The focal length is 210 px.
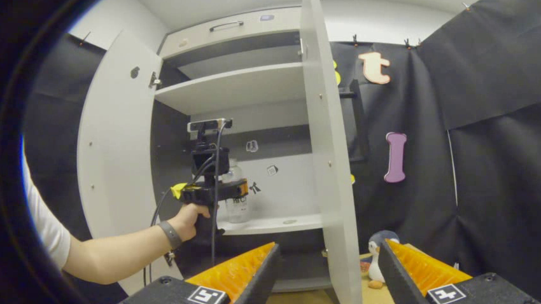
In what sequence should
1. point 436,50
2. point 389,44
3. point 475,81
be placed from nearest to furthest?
point 475,81 → point 436,50 → point 389,44

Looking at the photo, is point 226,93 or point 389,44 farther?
point 389,44

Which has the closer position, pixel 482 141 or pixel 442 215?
pixel 482 141

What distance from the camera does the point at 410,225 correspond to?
2.799ft

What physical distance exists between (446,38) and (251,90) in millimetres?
1089

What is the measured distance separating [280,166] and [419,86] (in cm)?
94.0

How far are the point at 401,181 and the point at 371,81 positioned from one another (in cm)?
64.7

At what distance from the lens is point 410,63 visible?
3.044 ft

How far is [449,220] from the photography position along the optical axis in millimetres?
752

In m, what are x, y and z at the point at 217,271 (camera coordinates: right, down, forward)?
(-0.037, 0.078, 0.101)

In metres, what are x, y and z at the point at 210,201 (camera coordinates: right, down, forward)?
(-0.120, 0.104, 0.377)

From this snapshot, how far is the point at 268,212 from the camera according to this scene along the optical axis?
74.1cm

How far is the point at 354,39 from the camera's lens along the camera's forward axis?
106.2cm

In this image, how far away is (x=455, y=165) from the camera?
734mm

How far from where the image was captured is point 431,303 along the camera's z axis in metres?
0.041

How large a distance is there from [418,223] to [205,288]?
1194mm

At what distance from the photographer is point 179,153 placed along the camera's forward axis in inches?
28.66
